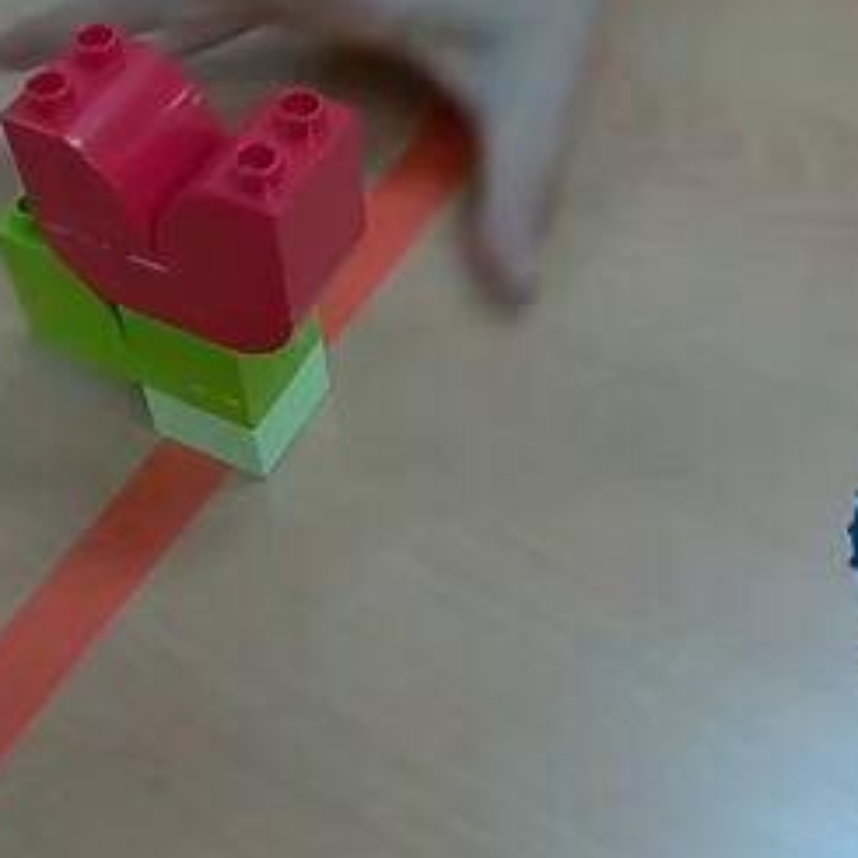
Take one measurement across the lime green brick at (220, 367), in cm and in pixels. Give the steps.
True size ≈ 3.9 cm
Endpoints: (130, 366), (298, 369)
Size in the image = √((298 - 130)² + (369 - 366)²) = 168 px
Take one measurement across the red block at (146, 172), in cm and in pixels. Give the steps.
True size ≈ 7.2 cm
Endpoints: (3, 117), (347, 249)
Size in the image = √((347 - 3)² + (249 - 117)²) = 368 px
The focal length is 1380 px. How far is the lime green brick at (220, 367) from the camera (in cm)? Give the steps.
Depth = focal length · true size / size in the image = 1380 · 3.9 / 168 = 32.0 cm
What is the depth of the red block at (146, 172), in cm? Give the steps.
Depth = focal length · true size / size in the image = 1380 · 7.2 / 368 = 27.0 cm
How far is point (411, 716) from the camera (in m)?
0.298
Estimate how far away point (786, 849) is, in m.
0.280
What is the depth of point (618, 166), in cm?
38.8
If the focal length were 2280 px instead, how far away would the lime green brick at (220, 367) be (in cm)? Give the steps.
Depth = focal length · true size / size in the image = 2280 · 3.9 / 168 = 52.9 cm
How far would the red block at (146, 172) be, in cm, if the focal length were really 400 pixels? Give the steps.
Depth = focal length · true size / size in the image = 400 · 7.2 / 368 = 7.8 cm
